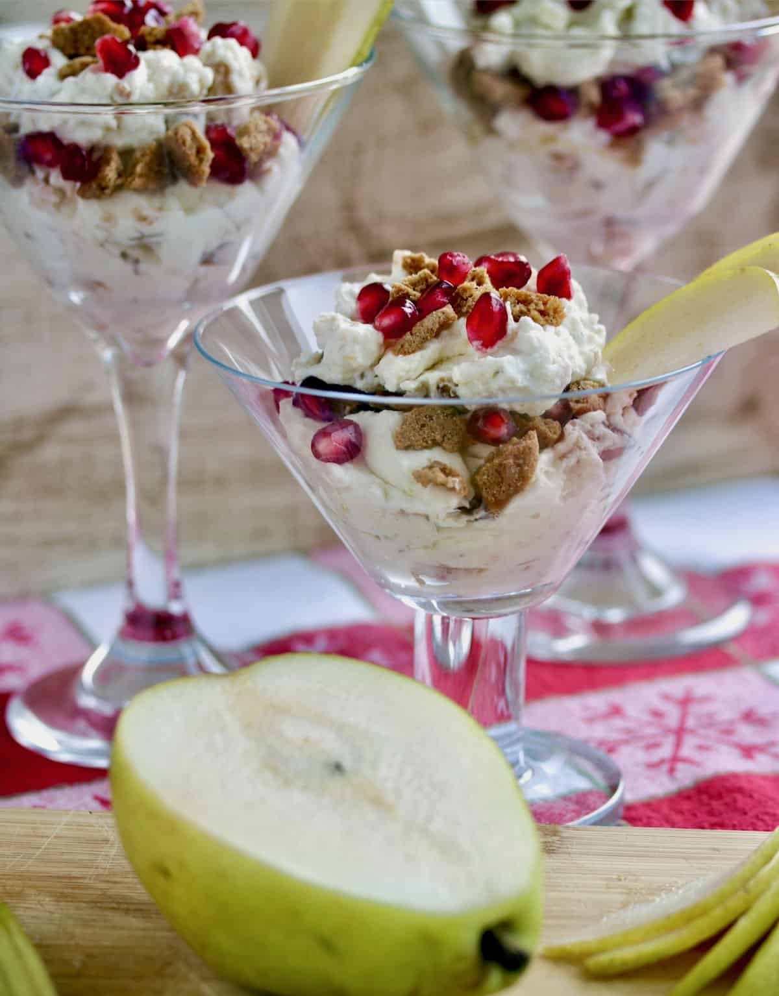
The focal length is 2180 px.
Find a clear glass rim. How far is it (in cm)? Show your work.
Pixel: (417, 401)
Edges: (193, 338), (723, 353)
Size in the image = sqrt((723 - 193)^2 + (353 - 338)^2) = 530 px
Actual size: about 10.0 cm
Distance = focal length * actual size / size in the image = 2180 * 10.0 / 530 = 41.1 cm
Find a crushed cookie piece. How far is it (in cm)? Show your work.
Pixel: (507, 472)
Edges: (484, 506), (535, 433)
Size in the image = sqrt((535 - 484)^2 + (506 - 433)^2) = 89 px
Actual size: about 1.7 cm
Distance = focal length * actual size / size in the image = 2180 * 1.7 / 89 = 41.6 cm
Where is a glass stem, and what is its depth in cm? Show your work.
Pixel: (152, 491)
Edges: (148, 366), (154, 640)
Size in the image = sqrt((154 - 148)^2 + (640 - 366)^2) = 274 px
Actual size: about 6.8 cm
Distance = focal length * actual size / size in the image = 2180 * 6.8 / 274 = 54.1 cm
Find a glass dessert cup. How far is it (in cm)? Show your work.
Pixel: (462, 545)
Edges: (291, 282), (622, 800)
Size in the image = sqrt((622 - 291)^2 + (800 - 282)^2) = 615 px
Actual size: about 12.3 cm
Distance = focal length * actual size / size in the image = 2180 * 12.3 / 615 = 43.6 cm
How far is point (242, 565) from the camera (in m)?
0.632
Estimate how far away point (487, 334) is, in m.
0.415
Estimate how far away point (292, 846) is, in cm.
35.8
